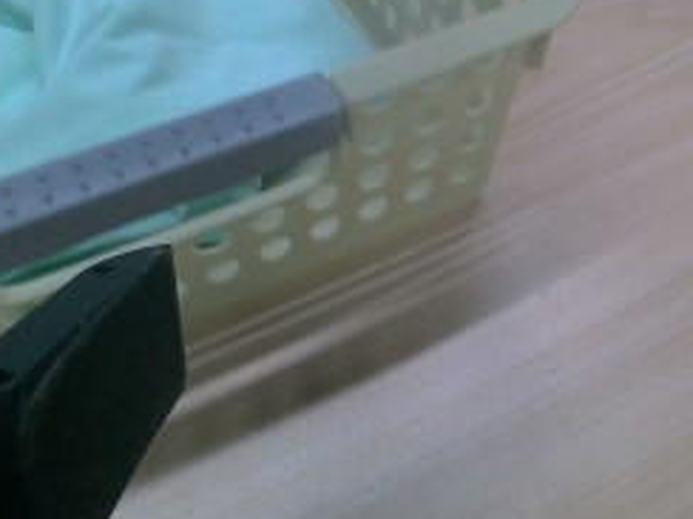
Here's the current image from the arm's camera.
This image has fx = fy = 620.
Question: Say the depth of pixel <566, 38>.
Answer: About 0.247 m

Question: Of pixel <674, 489> and pixel <396, 29>, which sits deeper in the scene?
Answer: Pixel <396, 29>

Question: Report the point-to-point distance between pixel <41, 60> and pixel <245, 273>.
Answer: About 0.096 m

Question: What's the spatial distance between pixel <674, 489> and pixel <234, 285>?
Answer: About 0.129 m

Question: Depth estimate for pixel <245, 273>, please.
Answer: About 0.173 m

